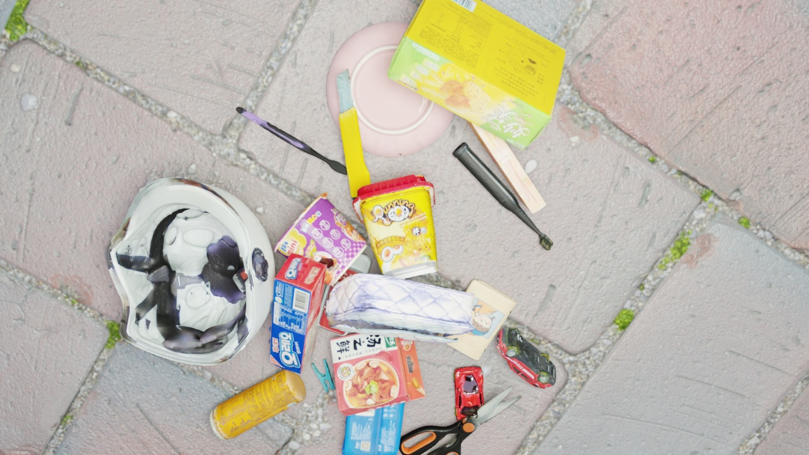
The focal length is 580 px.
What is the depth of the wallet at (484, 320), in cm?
91.8
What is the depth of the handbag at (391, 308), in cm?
83.0
